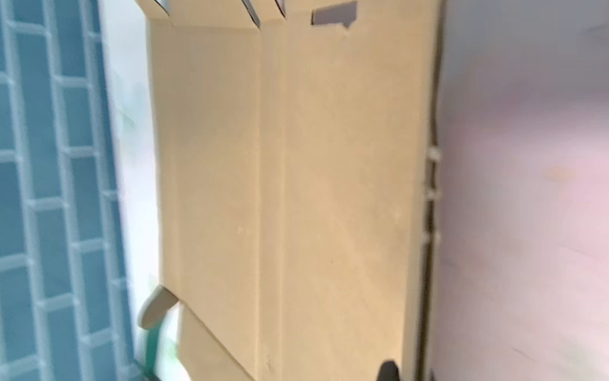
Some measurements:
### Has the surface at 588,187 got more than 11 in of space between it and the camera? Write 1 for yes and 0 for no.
0

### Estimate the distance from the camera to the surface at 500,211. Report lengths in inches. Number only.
6.7

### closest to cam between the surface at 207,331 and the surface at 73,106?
surface at 207,331

